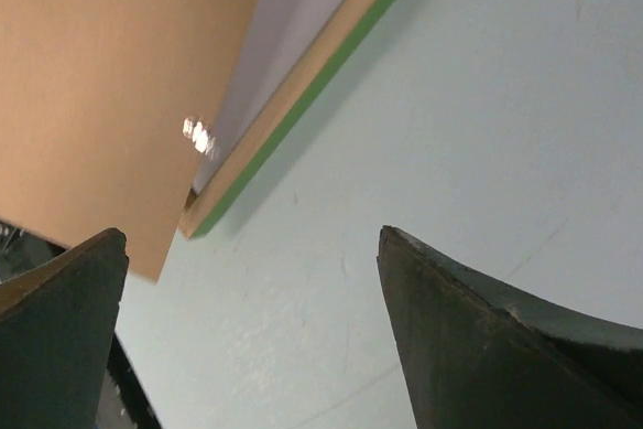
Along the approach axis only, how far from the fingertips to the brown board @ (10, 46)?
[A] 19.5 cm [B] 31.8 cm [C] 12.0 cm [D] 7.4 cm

C

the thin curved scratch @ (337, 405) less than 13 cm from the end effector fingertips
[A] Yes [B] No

B

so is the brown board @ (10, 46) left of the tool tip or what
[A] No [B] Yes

B

